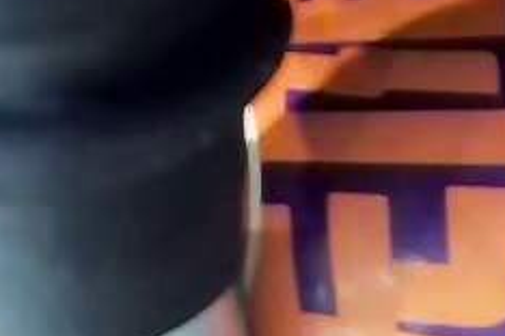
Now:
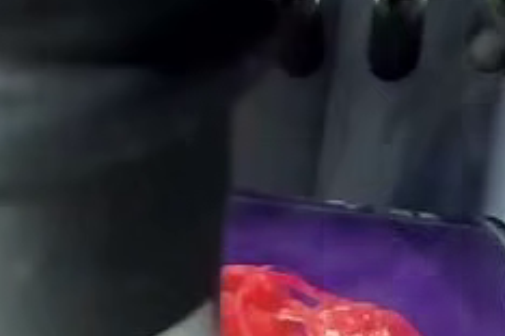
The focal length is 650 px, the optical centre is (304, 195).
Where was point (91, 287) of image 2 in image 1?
on the gripper
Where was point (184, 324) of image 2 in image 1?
on the gripper
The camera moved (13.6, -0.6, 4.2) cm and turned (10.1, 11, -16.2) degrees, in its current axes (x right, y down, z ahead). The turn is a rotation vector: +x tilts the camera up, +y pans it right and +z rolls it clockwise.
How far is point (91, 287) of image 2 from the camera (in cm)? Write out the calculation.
Match in image 1: it moves with the camera, so can't triangulate
Depth ≈ 6.3 cm
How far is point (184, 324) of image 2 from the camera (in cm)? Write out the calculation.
Match in image 1: it moves with the camera, so can't triangulate
Depth ≈ 7.2 cm
